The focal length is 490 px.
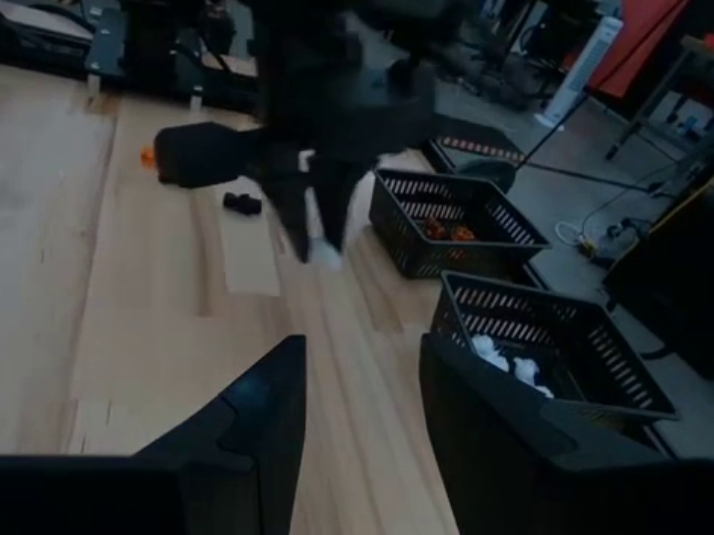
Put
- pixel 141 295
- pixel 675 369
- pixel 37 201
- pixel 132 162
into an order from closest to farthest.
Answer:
1. pixel 141 295
2. pixel 37 201
3. pixel 132 162
4. pixel 675 369

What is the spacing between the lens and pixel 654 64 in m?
4.10

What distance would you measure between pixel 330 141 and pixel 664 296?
2348 millimetres

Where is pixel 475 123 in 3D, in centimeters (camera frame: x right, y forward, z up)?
(83.3, 356.2, 102.7)

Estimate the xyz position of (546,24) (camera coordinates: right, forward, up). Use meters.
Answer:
(1.542, 4.132, 1.989)

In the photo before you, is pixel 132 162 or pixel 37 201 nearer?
pixel 37 201

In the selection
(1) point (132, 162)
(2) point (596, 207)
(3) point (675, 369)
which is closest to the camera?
(1) point (132, 162)

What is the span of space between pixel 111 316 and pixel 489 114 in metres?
3.97

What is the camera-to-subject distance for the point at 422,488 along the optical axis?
293 millimetres

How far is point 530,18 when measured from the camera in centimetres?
412.4

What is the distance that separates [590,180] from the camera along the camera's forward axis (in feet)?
11.73

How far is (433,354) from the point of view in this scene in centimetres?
9.6

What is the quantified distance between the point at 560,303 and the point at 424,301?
111 millimetres

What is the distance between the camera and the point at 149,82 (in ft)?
1.69

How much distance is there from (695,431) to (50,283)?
7.108 feet

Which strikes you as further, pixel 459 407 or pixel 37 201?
pixel 37 201

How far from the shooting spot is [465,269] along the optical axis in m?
0.47

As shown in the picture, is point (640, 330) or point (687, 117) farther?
point (687, 117)

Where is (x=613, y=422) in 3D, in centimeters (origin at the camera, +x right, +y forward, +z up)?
(17.4, 34.8, -10.6)

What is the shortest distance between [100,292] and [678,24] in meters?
4.84

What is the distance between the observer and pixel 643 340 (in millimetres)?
2171

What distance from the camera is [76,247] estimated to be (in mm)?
327

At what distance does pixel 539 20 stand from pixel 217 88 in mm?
4340
